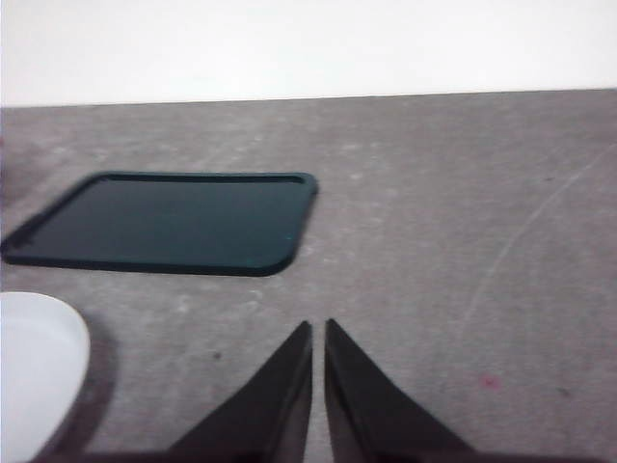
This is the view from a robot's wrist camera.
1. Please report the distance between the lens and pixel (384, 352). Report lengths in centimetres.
about 26.5 centimetres
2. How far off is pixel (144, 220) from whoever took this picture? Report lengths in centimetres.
about 41.2 centimetres
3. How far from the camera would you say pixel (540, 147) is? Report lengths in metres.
about 0.489 metres
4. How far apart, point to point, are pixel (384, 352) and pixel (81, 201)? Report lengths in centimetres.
about 36.0 centimetres
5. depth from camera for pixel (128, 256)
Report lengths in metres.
about 0.364 metres
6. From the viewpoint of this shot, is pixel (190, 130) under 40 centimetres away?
no
